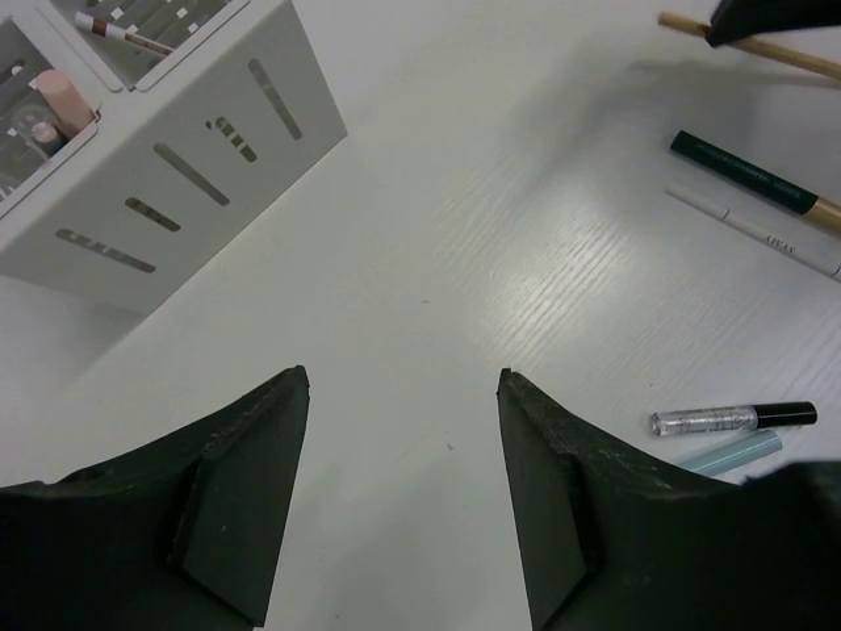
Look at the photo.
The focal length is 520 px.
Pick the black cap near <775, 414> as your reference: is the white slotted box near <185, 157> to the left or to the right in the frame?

left

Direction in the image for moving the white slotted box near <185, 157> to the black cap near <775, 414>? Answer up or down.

down

